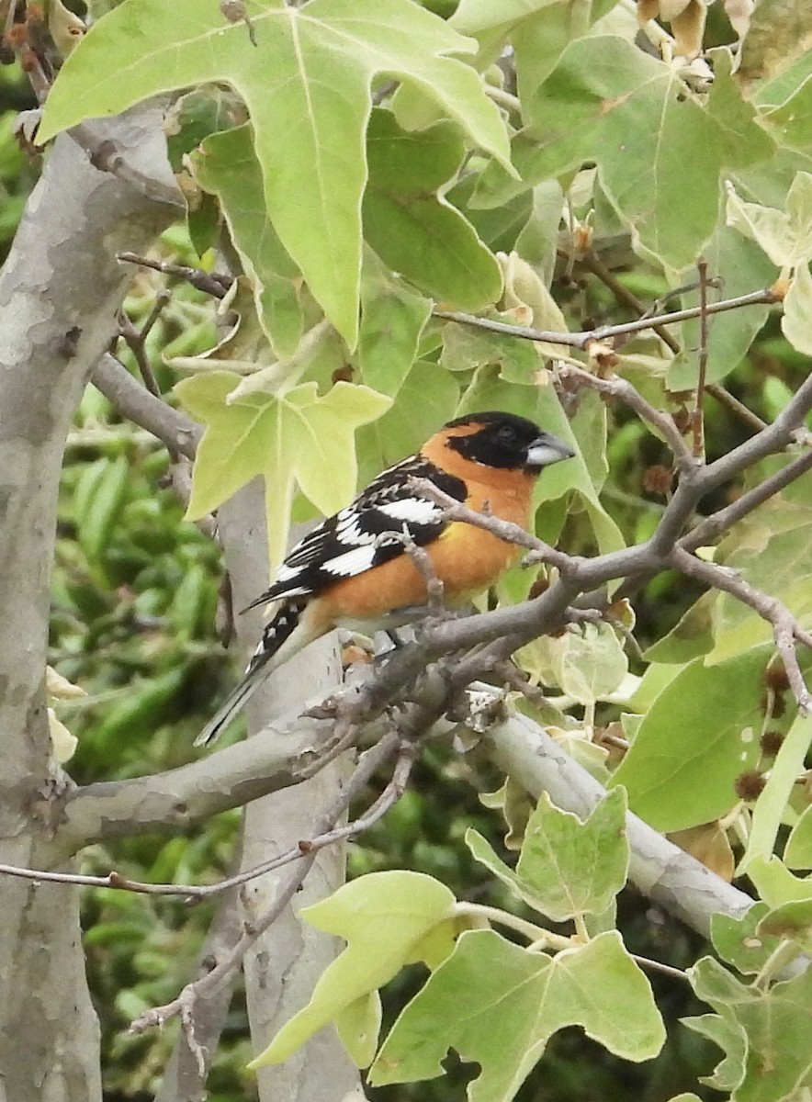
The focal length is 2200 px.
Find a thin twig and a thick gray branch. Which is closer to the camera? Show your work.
Thin twig: at (607, 331), depth ≈ 68.7 cm
Thick gray branch: at (193, 786), depth ≈ 79.6 cm
Comparison: 68.7 < 79.6
Answer: thin twig
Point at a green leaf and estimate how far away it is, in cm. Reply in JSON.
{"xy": [638, 141], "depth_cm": 71.1}
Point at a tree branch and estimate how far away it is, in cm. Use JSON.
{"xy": [644, 838], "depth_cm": 86.4}
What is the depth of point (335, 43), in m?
0.635
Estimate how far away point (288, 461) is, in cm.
67.1
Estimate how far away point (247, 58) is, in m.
0.637
